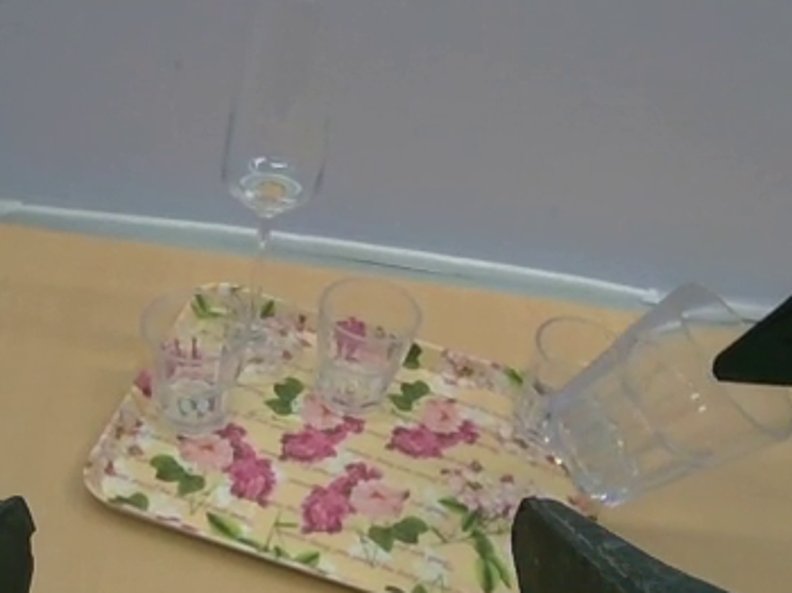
please estimate depth for the flowered tray @ (394,501)
Measure in cm. Reply in plain English.
=> Somewhere near 53.5cm.
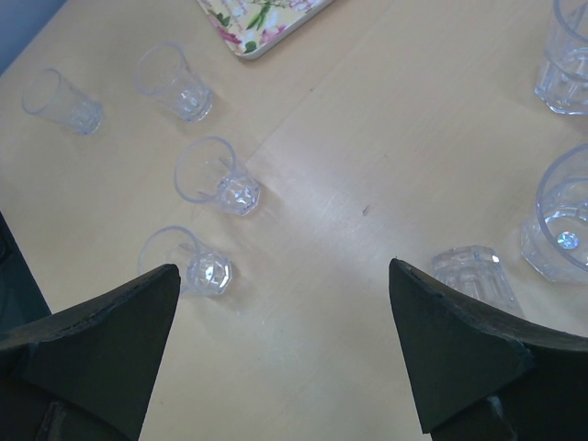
please estimate depth for the flowered tray @ (252,25)
Measure in cm. Reply in plain English.
=> Somewhere near 44.6cm.
